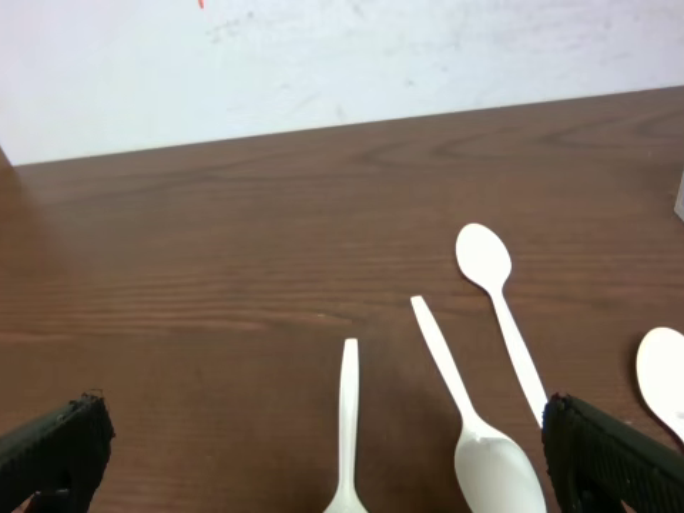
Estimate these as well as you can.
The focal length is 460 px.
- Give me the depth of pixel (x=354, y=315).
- Approx. 332mm
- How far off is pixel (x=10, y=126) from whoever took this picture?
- Approx. 591mm
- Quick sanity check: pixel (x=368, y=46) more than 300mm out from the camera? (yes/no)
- Yes
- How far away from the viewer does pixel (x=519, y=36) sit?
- Approx. 515mm
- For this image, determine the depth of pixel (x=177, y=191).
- Approx. 515mm
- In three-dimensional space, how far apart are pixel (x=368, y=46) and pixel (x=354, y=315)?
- Approx. 338mm
